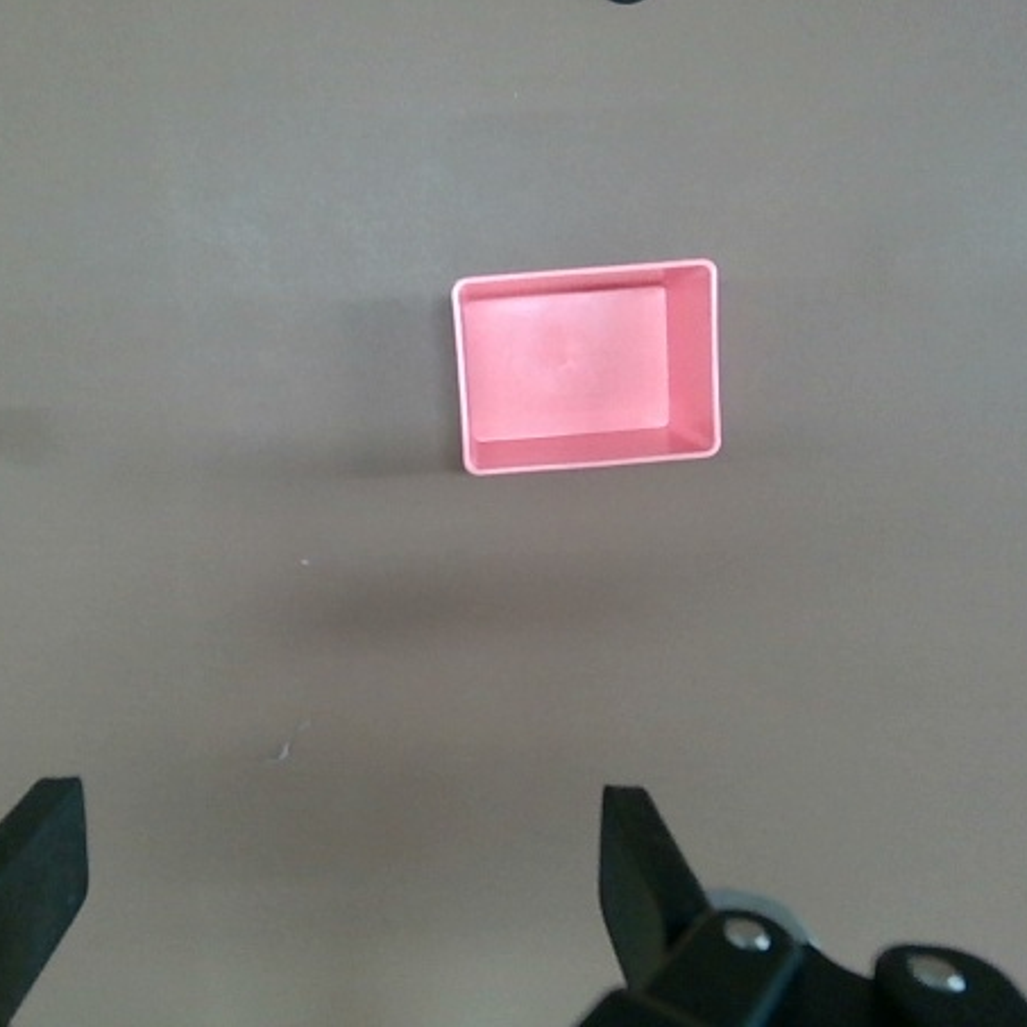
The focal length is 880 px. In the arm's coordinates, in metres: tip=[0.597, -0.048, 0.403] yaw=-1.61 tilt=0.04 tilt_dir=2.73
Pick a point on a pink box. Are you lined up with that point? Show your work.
Pink box: pixel (583, 372)
Where the gripper would land: (394, 485)
Error right in the picture ~ 0.119 m
Error up in the picture ~ 0.071 m
Picture right, in the arm's axes = (cos(yaw), sin(yaw)) = (cos(-1.61), sin(-1.61)) = (-0.039, -0.999)
Picture up, in the arm's axes = (-sin(yaw), cos(yaw)) = (0.999, -0.039)
Move = error right * picture right + error up * picture up = 0.119 * (-0.039, -0.999) + 0.071 * (0.999, -0.039) = (0.066, -0.122) m
Goal = tip + move = (0.597, -0.048) + (0.066, -0.122) = (0.663, -0.170) m
Length of the move = sqrt(0.066**2 + (-0.122)**2) = 0.139 m
Lined up (within 0.02 m)? 0.139 >= 0.02, so no
